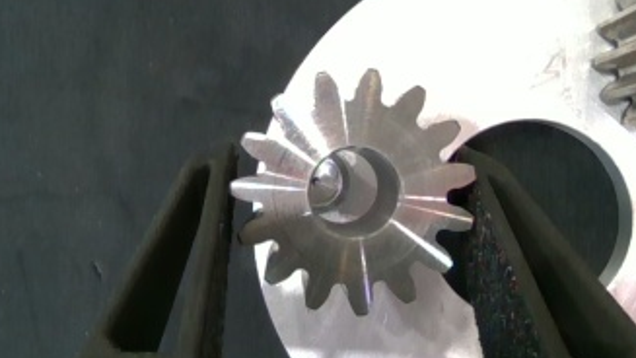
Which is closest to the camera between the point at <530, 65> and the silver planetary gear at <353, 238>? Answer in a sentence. When the point at <530, 65> and the silver planetary gear at <353, 238> are compared by distance to the camera, the closer is the silver planetary gear at <353, 238>.
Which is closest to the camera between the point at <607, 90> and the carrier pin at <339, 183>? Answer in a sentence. When the point at <607, 90> and the carrier pin at <339, 183> are compared by distance to the camera, the closer is the carrier pin at <339, 183>.
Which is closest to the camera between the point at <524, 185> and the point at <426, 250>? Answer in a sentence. When the point at <524, 185> and the point at <426, 250> are compared by distance to the camera, the closer is the point at <426, 250>.
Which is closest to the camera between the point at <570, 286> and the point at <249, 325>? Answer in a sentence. When the point at <570, 286> and the point at <249, 325> are compared by distance to the camera, the closer is the point at <570, 286>.
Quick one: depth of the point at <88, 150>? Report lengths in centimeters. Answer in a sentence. The camera's distance to the point at <88, 150> comes out to 16.5 centimeters.
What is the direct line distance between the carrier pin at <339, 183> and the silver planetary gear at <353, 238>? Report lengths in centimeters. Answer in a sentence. distance from the carrier pin at <339, 183> to the silver planetary gear at <353, 238> is roughly 1.2 centimeters
